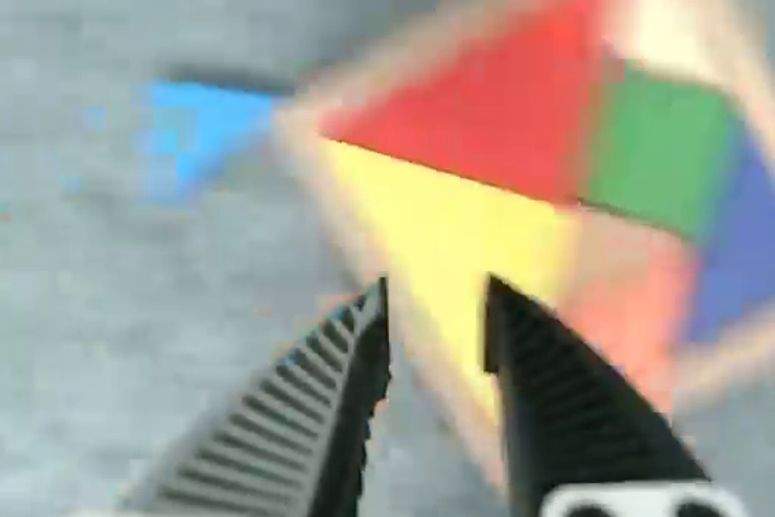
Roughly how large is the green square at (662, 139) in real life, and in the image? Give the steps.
Real span: about 3.5 cm
Edge pixels: (640, 220), (678, 82)
Span in the image = sqrt((678 - 640)^2 + (220 - 82)^2) = 143 px
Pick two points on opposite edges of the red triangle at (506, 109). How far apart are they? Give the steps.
Real span: about 4.7 cm
Edge pixels: (467, 43), (561, 201)
Span in the image = sqrt((561 - 467)^2 + (201 - 43)^2) = 184 px
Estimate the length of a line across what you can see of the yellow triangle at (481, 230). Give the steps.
Real span: about 3.9 cm
Edge pixels: (407, 282), (527, 199)
Span in the image = sqrt((527 - 407)^2 + (282 - 199)^2) = 146 px
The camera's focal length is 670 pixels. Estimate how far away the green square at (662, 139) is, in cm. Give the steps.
Depth = focal length * real span / span in the image = 670 * 3.5 / 143 = 16.4 cm
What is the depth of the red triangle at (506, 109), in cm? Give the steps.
Depth = focal length * real span / span in the image = 670 * 4.7 / 184 = 17.1 cm
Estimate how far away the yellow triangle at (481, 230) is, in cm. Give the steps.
Depth = focal length * real span / span in the image = 670 * 3.9 / 146 = 17.9 cm
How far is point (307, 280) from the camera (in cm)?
19.1
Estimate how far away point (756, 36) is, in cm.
17.1
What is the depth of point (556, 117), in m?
0.170
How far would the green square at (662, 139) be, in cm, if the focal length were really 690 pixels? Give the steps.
Depth = focal length * real span / span in the image = 690 * 3.5 / 143 = 16.9 cm
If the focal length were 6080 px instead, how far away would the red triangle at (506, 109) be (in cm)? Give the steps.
Depth = focal length * real span / span in the image = 6080 * 4.7 / 184 = 155.3 cm
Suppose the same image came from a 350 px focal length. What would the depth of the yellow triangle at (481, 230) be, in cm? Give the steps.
Depth = focal length * real span / span in the image = 350 * 3.9 / 146 = 9.3 cm
